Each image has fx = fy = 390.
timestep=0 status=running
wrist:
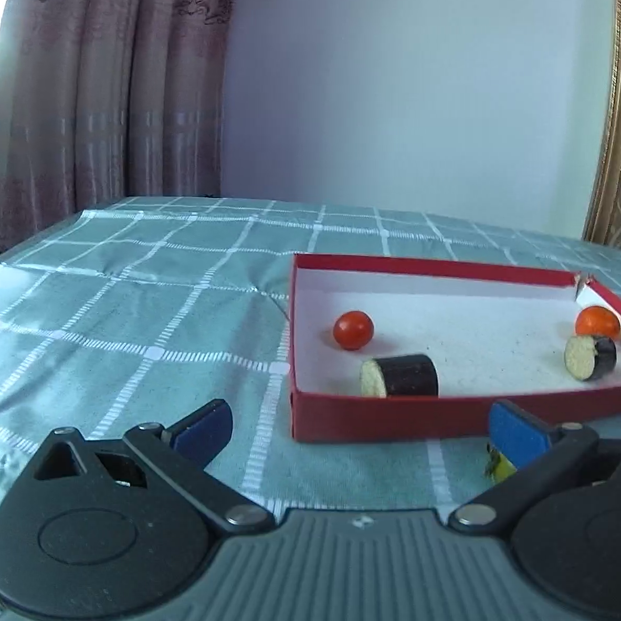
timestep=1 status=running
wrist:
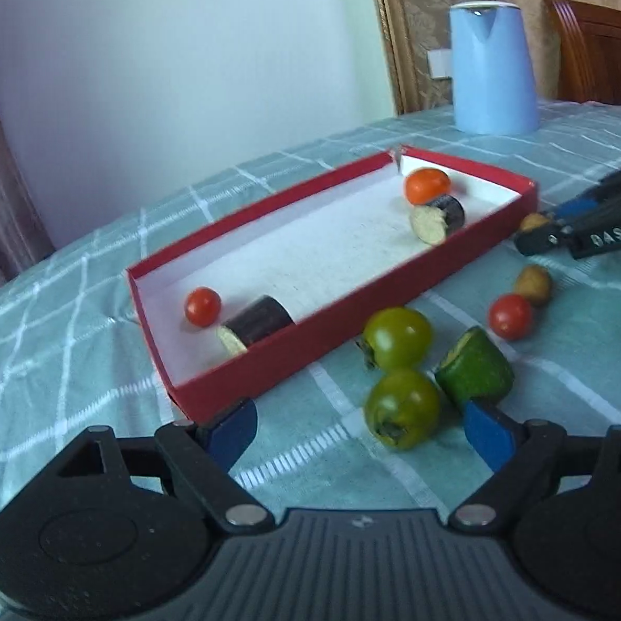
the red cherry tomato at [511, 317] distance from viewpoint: 20.1 cm
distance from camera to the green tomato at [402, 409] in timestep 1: 15.6 cm
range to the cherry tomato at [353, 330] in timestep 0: 26.8 cm
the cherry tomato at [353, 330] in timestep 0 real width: 2.9 cm
